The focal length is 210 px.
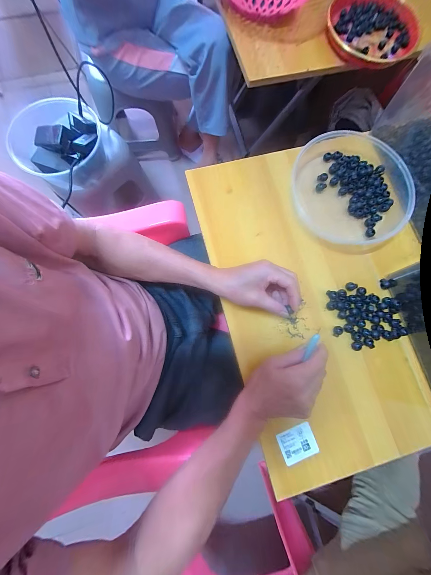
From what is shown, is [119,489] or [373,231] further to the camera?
[373,231]

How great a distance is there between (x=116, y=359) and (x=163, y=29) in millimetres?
861

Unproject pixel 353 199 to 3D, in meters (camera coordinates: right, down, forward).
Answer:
(0.276, -0.176, 0.418)

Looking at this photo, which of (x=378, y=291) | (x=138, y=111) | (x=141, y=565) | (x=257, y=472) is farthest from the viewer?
(x=138, y=111)

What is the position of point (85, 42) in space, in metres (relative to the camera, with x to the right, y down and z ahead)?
(-0.346, -0.653, 0.559)

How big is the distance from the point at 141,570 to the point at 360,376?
401 millimetres

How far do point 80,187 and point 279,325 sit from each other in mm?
669

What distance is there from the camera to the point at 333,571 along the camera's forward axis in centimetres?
44.0

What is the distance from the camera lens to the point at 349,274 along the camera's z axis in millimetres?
402

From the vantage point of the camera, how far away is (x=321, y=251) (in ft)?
1.333

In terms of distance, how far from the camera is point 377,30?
526mm

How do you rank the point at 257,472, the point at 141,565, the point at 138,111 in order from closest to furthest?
1. the point at 141,565
2. the point at 257,472
3. the point at 138,111

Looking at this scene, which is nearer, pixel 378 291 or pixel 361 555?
pixel 378 291

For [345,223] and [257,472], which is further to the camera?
[257,472]

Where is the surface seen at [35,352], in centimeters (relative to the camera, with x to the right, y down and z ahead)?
(-17.2, 6.2, 20.0)

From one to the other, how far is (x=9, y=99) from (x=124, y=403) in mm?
1637

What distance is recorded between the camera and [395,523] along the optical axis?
483mm

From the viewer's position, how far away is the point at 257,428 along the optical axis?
0.300m

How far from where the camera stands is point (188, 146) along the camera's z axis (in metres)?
0.984

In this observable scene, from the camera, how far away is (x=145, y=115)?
106.9 centimetres

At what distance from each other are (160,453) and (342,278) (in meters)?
0.450

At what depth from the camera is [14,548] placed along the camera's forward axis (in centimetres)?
16.5

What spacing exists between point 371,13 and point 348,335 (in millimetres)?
801
